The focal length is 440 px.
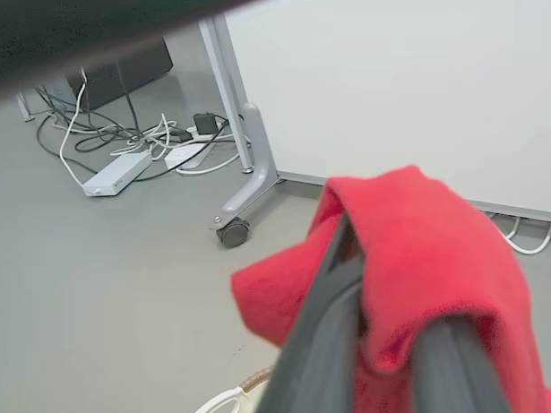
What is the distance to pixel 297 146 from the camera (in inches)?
37.70

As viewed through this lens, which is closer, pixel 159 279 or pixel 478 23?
pixel 478 23

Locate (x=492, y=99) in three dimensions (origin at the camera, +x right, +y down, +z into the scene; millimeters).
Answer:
(340, -171, 637)

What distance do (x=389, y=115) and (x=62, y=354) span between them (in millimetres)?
698

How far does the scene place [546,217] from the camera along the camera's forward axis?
2.264 ft

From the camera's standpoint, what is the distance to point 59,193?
1389 millimetres

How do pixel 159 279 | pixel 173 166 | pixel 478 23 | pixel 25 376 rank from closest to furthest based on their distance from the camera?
1. pixel 478 23
2. pixel 25 376
3. pixel 159 279
4. pixel 173 166

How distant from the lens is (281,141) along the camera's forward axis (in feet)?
3.21

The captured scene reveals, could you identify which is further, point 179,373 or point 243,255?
point 243,255

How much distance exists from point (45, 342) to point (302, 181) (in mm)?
555

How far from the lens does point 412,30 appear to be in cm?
65.5

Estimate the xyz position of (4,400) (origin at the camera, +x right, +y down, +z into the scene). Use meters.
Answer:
(-0.415, 0.302, 0.794)

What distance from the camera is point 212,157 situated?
1369 mm

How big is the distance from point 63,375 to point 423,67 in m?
0.77

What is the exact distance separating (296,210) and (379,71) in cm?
40.0

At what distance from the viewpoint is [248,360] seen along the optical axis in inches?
28.19

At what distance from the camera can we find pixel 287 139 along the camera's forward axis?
96.2cm

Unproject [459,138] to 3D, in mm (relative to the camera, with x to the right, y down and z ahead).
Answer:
(314, -118, 712)

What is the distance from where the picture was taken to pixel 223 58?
112.6 cm

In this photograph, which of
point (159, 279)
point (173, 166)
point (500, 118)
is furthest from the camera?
point (173, 166)

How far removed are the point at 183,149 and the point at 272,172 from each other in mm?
478

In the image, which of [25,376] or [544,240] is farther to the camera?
[25,376]

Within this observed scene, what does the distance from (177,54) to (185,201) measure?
162.2 centimetres
